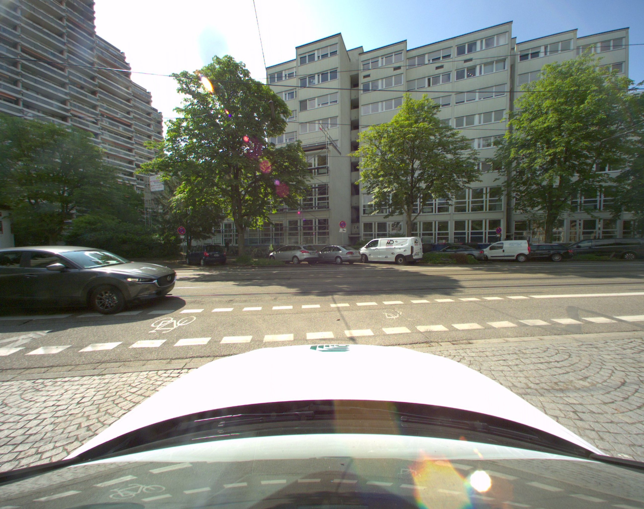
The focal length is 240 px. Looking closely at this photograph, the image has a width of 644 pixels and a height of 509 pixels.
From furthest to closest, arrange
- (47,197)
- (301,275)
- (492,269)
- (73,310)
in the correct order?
(47,197) > (492,269) > (301,275) > (73,310)

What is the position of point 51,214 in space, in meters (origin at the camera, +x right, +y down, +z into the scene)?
(-19.00, -2.66, 16.66)

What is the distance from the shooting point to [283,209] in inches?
1085

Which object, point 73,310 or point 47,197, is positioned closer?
point 73,310

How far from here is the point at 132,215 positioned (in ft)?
141

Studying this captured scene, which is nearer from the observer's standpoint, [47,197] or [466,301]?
[466,301]

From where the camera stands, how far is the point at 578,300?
6255 millimetres

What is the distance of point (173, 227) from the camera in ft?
68.1

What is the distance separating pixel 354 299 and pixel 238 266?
12.1 m

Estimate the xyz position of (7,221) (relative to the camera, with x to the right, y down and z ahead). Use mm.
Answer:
(-21832, -2122, 16482)

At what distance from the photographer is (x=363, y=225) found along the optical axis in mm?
31741

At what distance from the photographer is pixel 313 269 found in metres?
14.6

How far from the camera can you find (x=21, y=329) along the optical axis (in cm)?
465

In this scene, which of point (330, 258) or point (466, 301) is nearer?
point (466, 301)

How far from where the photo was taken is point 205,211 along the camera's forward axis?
22.7 m

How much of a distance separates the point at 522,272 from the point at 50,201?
29.0 metres

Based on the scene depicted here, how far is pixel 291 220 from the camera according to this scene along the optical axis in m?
27.5

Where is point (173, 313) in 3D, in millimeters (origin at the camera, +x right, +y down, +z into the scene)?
(-3469, 1354, 5453)

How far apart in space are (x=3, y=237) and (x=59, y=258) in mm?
17544

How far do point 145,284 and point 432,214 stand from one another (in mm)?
30368

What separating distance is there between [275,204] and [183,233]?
8.21m

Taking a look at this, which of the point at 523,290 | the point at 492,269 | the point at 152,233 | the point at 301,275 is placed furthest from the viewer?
the point at 152,233

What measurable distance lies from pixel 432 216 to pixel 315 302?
2798cm
